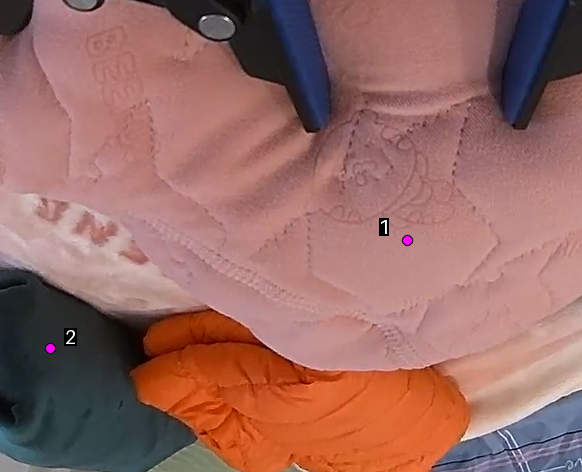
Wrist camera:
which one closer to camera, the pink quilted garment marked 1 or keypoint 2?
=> Comparing the pink quilted garment marked 1 with keypoint 2, the nearer to the camera is the pink quilted garment marked 1.
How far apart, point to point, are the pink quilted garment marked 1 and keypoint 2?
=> The real-world distance between the pink quilted garment marked 1 and keypoint 2 is approximately 31.9 cm.
